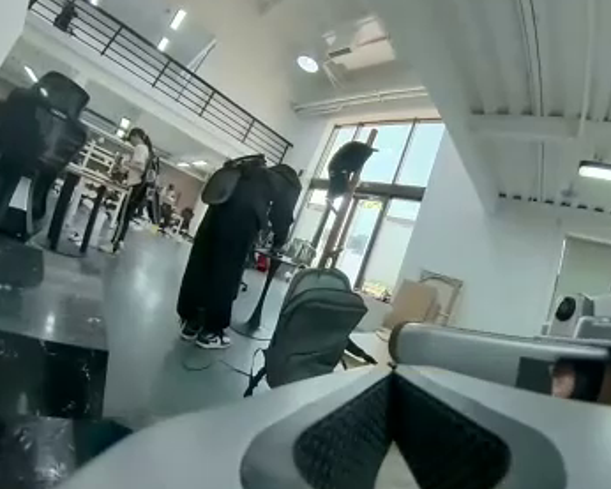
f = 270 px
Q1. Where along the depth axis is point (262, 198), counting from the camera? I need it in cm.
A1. 173.7 centimetres

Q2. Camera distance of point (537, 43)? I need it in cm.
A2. 102.2 centimetres

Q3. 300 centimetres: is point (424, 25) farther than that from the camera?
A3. no

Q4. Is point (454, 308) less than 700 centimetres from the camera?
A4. yes

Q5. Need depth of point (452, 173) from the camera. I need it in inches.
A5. 148.6 inches

